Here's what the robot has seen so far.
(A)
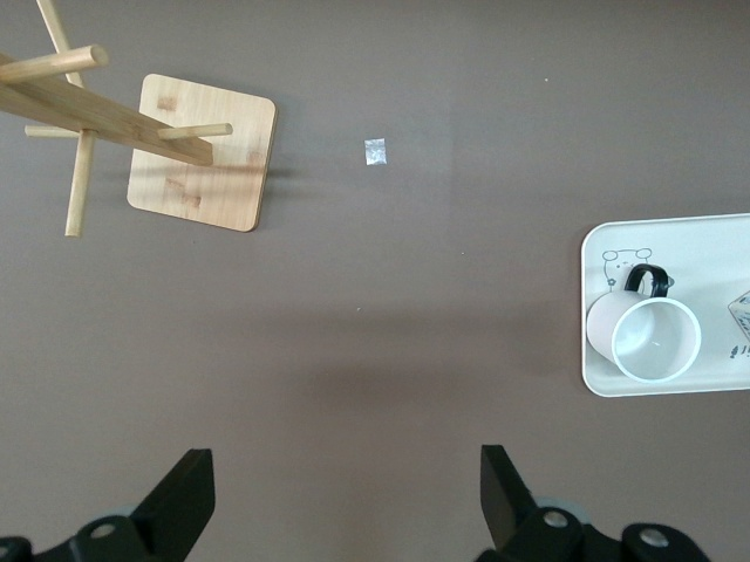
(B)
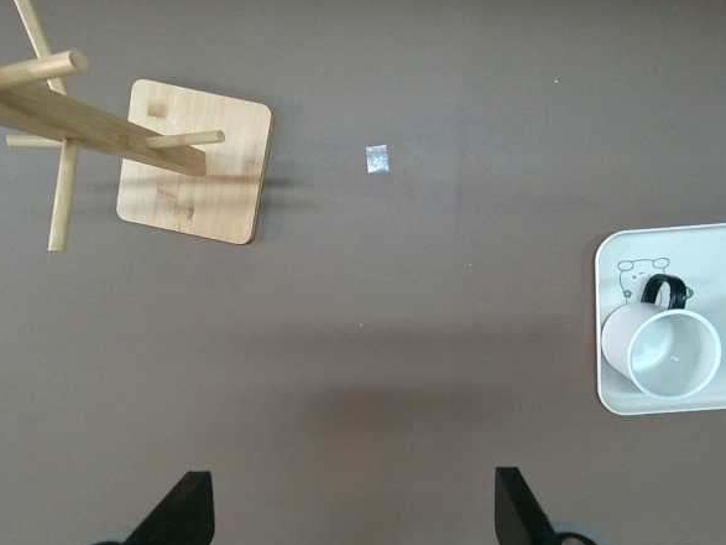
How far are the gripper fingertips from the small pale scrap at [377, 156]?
roughly 0.434 m
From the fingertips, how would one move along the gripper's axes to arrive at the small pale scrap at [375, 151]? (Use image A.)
right: 0.006 m, up: 0.188 m and forward: 0.390 m
